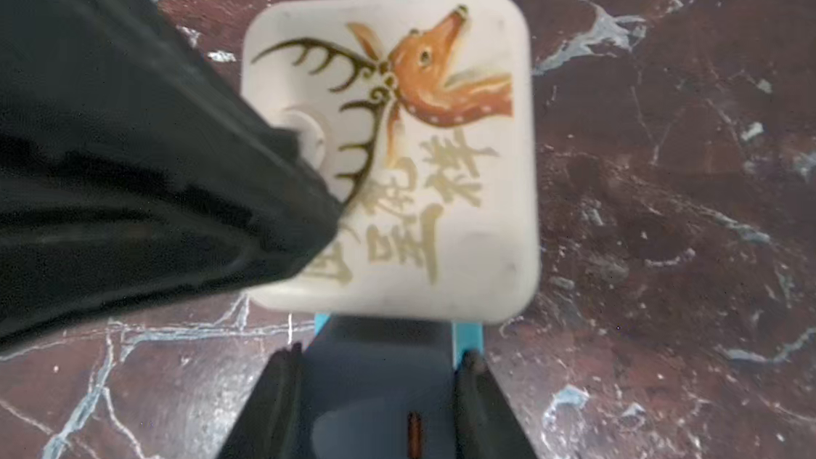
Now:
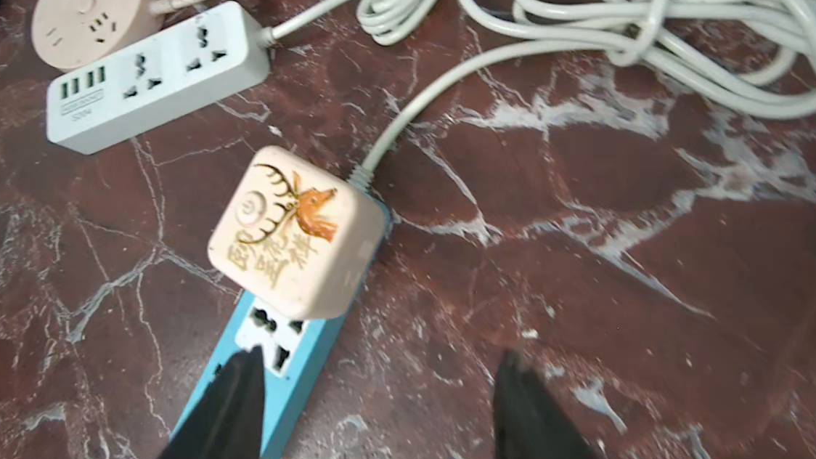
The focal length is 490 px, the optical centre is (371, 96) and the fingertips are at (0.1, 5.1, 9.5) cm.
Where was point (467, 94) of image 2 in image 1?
out of view
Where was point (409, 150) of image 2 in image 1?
out of view
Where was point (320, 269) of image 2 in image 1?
[526, 176]
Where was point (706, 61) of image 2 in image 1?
out of view
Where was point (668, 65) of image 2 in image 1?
out of view
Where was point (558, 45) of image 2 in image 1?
out of view
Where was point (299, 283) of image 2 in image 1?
[491, 234]
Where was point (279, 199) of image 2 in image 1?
[348, 94]
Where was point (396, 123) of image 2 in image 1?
out of view
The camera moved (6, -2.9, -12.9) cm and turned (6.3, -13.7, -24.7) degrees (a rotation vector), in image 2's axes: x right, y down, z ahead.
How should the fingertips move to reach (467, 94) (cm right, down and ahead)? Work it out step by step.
Same point in image 1: out of view, so can't triangulate
Depth by eye ≈ 30.7 cm
Right of the camera = (x - centre x) * depth / focal length = (467 - 371) * 30.7 / 490 = 6.0 cm
Down from the camera = (y - centre y) * depth / focal length = (94 - 96) * 30.7 / 490 = -0.1 cm
Offset = (right, down, depth) - fingertips = (6.0, -0.1, 30.7) - (0.1, 5.1, 9.5) = (5.9, -5.2, 21.2) cm
Would closing now pinch that exact spot? no
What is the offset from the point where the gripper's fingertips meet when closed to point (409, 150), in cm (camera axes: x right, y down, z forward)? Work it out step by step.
Same point in image 1: out of view, so can't triangulate
Depth by eye ≈ 30.4 cm
Right of the camera ≈ 2.4 cm
Down from the camera ≈ 3.1 cm
Offset = (right, down, depth) - fingertips = (2.4, 3.1, 30.4) - (0.1, 5.1, 9.5) = (2.3, -2.0, 20.9) cm
Would closing now pinch that exact spot? no
